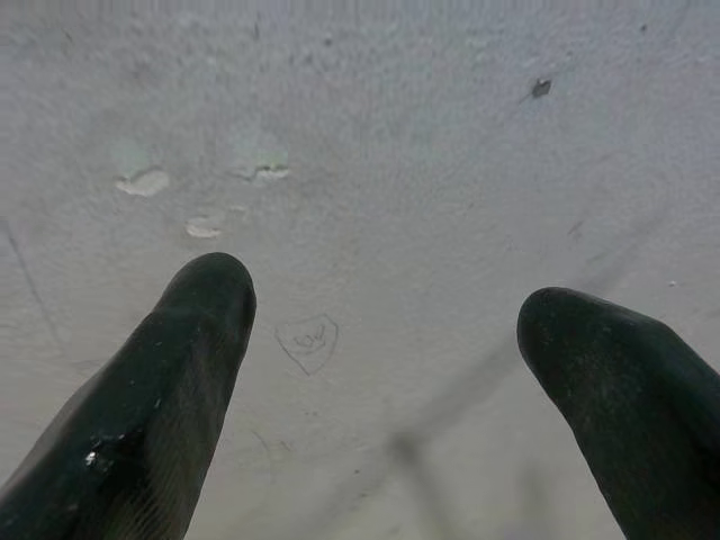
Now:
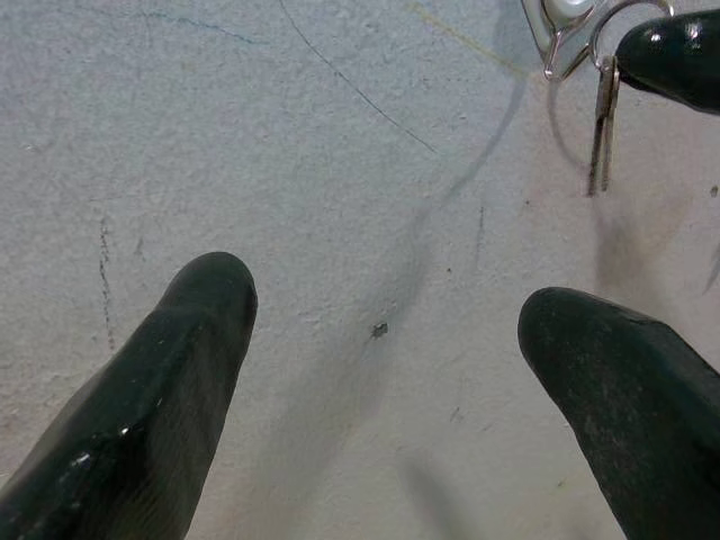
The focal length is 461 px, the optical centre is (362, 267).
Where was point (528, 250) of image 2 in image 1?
out of view
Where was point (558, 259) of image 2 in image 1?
out of view
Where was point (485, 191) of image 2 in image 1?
out of view
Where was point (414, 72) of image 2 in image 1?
out of view
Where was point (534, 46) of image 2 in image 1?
out of view
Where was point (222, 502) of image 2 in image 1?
[333, 244]
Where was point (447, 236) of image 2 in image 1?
out of view
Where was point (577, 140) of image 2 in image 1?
out of view
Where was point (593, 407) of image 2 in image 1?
on the gripper
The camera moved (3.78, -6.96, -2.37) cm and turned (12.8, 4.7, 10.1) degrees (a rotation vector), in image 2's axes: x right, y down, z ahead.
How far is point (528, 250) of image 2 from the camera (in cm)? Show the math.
Match in image 1: out of view, so can't triangulate
Estimated depth ~ 22.2 cm
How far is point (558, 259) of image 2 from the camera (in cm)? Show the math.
Match in image 1: out of view, so can't triangulate
Estimated depth ~ 23.2 cm
